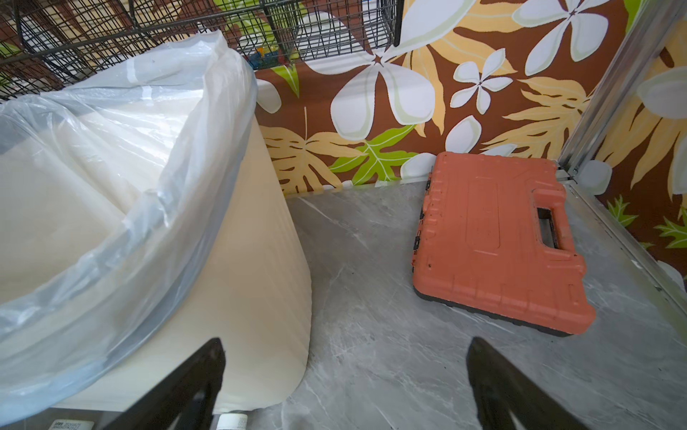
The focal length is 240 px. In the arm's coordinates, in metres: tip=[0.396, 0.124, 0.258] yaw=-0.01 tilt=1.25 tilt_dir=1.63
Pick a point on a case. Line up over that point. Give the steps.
Case: pixel (494, 238)
Spot straight below the gripper: (383, 429)
Error right in the picture ≈ 0.174 m
Error up in the picture ≈ 0.181 m
Picture right, in the arm's axes = (cos(yaw), sin(yaw)) = (cos(-0.01), sin(-0.01)) = (1.000, -0.010)
Picture up, in the arm's axes = (-sin(yaw), cos(yaw)) = (0.010, 1.000)
Move = error right × picture right + error up × picture up = 0.174 × (1.000, -0.010) + 0.181 × (0.010, 1.000) = (0.176, 0.179) m
New position = tip + move = (0.396, 0.124) + (0.176, 0.179) = (0.572, 0.303) m
Distance to move = √(0.176² + 0.179²) = 0.251 m
Lined up before the move (within 0.02 m)? 0.251 ≥ 0.02, so no
